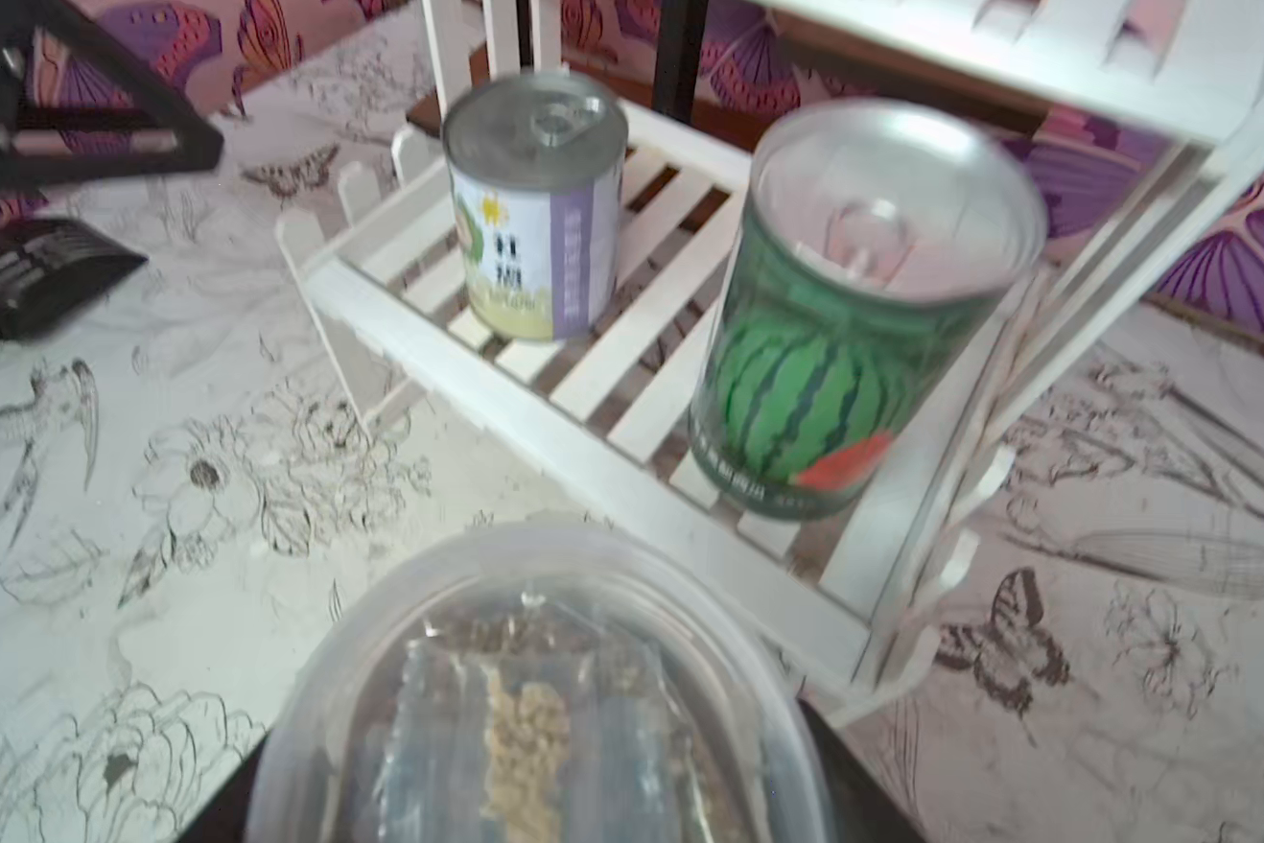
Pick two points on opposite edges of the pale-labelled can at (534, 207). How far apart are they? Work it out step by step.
Real size ~ 6.5 cm
Opposite edges: (456, 220), (618, 194)
Size in the image = sqrt((618 - 456)**2 + (220 - 194)**2) = 164 px
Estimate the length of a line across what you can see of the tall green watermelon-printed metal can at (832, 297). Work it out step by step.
Real size ~ 6.7 cm
Opposite edges: (742, 228), (938, 378)
Size in the image = sqrt((938 - 742)**2 + (378 - 228)**2) = 247 px
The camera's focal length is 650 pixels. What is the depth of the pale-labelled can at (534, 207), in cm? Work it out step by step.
Depth = focal length * real size / size in the image = 650 * 6.5 / 164 = 25.8 cm
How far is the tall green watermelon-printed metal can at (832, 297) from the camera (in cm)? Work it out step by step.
Depth = focal length * real size / size in the image = 650 * 6.7 / 247 = 17.6 cm
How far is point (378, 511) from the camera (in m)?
0.401
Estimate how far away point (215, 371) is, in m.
0.464
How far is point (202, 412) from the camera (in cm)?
44.4
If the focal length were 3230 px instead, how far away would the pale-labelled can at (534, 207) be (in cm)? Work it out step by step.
Depth = focal length * real size / size in the image = 3230 * 6.5 / 164 = 128.0 cm
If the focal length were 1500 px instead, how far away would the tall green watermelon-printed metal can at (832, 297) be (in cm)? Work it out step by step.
Depth = focal length * real size / size in the image = 1500 * 6.7 / 247 = 40.7 cm
